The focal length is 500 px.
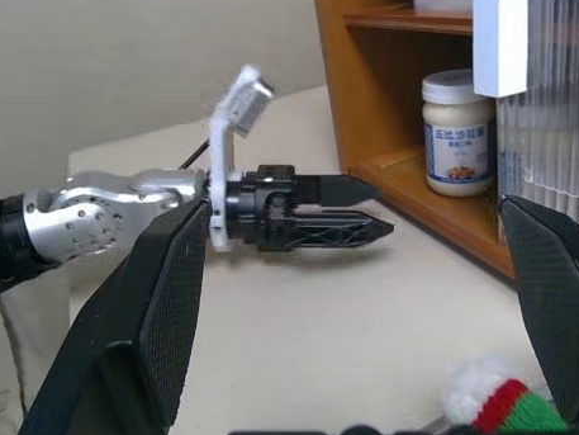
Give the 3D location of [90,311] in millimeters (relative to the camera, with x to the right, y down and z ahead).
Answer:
(-29, 13, 75)

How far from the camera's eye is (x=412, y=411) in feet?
0.85

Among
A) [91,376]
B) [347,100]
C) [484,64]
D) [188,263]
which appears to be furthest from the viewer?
[347,100]

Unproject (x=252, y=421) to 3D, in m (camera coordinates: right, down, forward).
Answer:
(-0.019, 0.109, 0.277)

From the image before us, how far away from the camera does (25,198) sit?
0.35m

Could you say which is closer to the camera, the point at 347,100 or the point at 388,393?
the point at 388,393

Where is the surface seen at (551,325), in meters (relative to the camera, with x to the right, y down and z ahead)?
(0.045, 0.019, 0.085)

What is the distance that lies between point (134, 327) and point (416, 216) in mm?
346

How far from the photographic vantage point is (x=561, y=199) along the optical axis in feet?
0.85

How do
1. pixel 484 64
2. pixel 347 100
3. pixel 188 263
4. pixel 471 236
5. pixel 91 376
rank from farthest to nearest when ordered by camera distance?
pixel 347 100
pixel 471 236
pixel 484 64
pixel 188 263
pixel 91 376

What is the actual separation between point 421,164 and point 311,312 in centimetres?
18.8

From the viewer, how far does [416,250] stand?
0.38 m

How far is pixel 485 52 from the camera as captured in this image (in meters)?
0.25

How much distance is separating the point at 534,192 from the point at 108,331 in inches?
10.29

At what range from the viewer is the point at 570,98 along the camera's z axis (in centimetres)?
23.1

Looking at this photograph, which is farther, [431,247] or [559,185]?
[431,247]

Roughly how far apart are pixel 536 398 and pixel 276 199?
0.693ft

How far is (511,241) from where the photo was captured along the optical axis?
0.11 meters

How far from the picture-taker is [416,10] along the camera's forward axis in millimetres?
346

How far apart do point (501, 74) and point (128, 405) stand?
0.782 ft

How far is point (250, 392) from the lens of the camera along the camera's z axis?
29.5 cm

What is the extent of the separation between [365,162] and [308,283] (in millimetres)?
149
